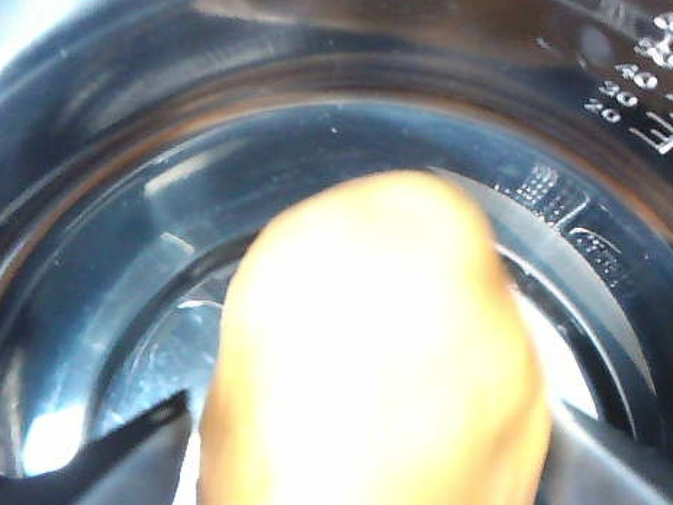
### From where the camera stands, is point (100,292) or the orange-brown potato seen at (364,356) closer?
the orange-brown potato seen at (364,356)

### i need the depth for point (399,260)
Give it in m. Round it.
approximately 0.10 m

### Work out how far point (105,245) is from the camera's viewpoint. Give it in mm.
approximately 150 mm

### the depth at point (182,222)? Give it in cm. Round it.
approximately 15 cm

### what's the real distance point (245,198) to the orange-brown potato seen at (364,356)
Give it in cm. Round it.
approximately 7 cm

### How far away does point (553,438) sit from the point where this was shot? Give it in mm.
approximately 112 mm

